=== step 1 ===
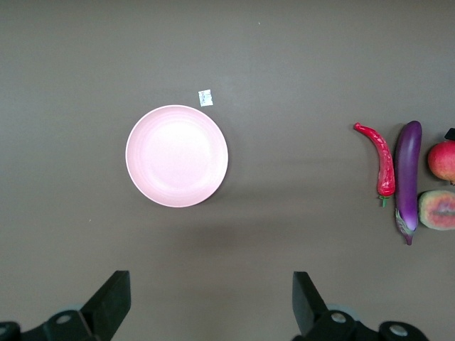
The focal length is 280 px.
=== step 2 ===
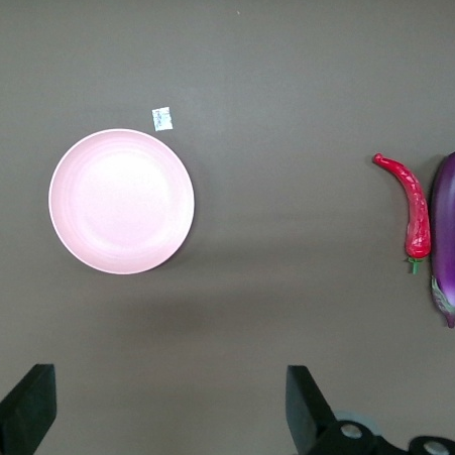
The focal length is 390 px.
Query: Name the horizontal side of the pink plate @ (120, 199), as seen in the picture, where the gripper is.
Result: right
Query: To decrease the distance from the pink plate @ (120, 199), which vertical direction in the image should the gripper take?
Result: up
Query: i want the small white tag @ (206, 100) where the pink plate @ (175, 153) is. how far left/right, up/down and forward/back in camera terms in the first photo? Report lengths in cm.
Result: 6.1 cm to the left, 10.1 cm down, 0.6 cm forward
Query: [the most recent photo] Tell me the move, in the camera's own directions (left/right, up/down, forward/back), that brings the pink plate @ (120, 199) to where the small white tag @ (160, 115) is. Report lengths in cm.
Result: 5.7 cm to the right, 11.5 cm up, 0.8 cm back
